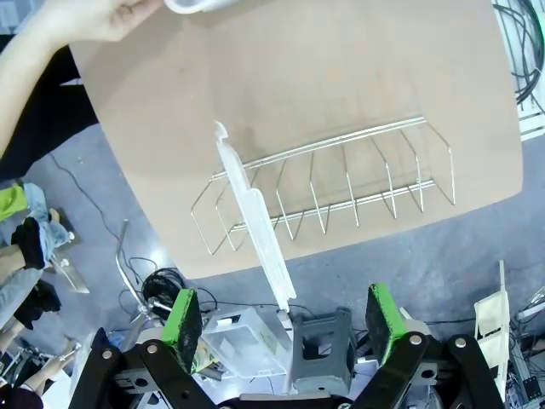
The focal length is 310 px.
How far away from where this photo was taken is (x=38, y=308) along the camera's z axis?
204.2cm

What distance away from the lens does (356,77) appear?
34.4 cm

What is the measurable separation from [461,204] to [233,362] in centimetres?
199.1

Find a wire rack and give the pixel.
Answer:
(340, 187)

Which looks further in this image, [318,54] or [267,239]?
[318,54]

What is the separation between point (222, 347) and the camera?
192.2 centimetres

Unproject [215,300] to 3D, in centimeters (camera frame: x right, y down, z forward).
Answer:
(-35.9, 58.7, 183.6)

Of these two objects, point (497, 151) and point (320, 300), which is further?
point (320, 300)

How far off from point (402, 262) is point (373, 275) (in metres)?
0.17

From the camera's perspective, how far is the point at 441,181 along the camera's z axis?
0.38m

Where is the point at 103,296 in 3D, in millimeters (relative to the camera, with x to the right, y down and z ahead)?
(-1301, 690, 2043)

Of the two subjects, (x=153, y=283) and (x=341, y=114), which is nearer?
(x=341, y=114)

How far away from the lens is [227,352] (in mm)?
1945

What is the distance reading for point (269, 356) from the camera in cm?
184.4

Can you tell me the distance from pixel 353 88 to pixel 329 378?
1.43 metres

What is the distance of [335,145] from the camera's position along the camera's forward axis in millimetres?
388

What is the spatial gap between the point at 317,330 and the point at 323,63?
5.263ft

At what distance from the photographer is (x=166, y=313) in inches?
72.36
